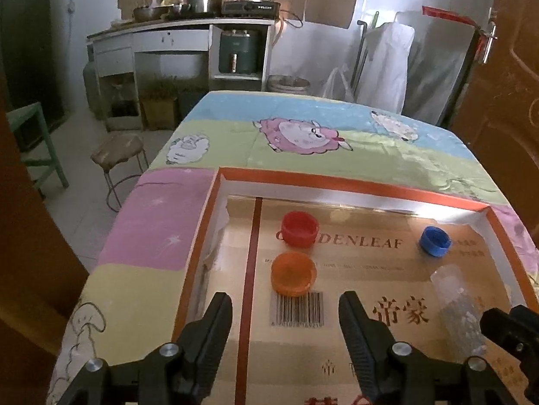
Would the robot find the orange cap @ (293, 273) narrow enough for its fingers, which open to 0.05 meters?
Yes
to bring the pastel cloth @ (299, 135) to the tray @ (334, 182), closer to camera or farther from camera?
Closer
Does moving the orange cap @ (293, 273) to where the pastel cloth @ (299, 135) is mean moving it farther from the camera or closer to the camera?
Farther
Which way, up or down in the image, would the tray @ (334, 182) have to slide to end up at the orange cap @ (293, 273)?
Down
